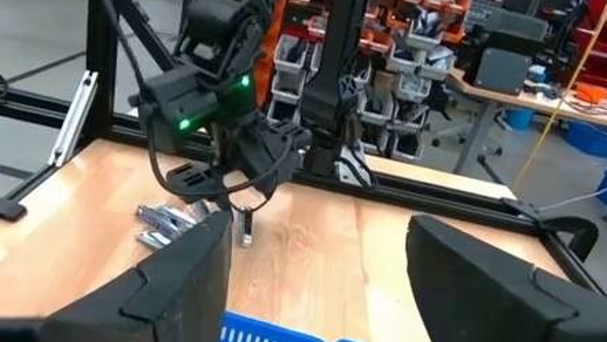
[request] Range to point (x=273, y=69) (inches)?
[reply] ~93.6 in
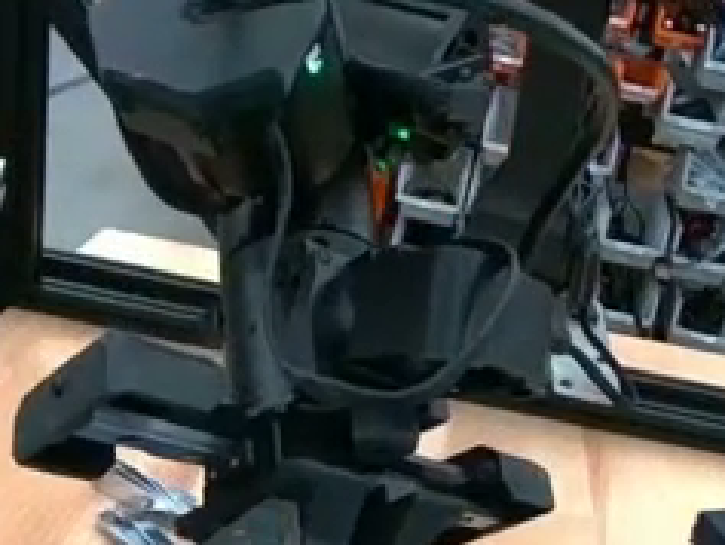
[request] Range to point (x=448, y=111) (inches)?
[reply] ~13.2 in
